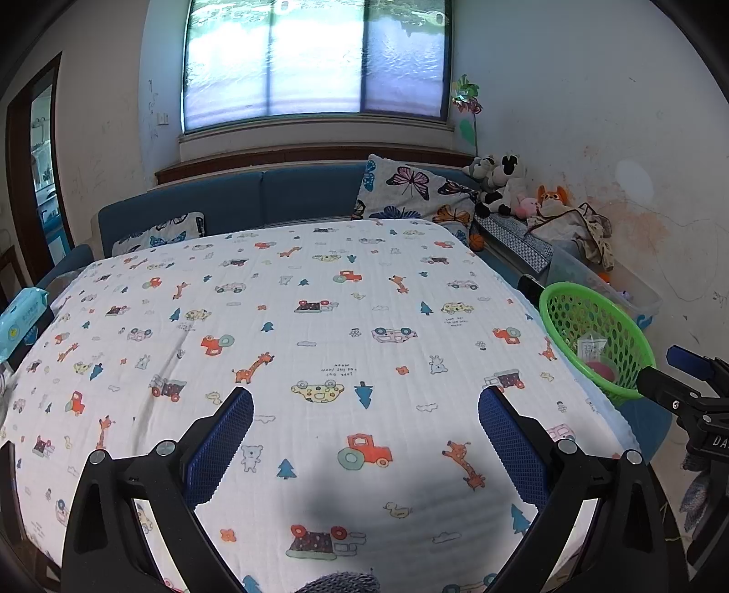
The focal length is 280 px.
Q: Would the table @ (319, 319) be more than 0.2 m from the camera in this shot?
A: Yes.
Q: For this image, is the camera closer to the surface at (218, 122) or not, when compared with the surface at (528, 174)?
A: No.
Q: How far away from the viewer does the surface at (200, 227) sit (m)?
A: 1.148 m.
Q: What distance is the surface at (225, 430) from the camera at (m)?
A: 0.082 m.
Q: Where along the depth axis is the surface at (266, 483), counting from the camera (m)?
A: 0.184 m.
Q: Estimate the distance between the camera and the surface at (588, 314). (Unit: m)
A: 0.440 m.
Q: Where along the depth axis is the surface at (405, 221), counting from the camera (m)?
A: 0.668 m.
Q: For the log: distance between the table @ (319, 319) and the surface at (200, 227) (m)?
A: 1.157 m.
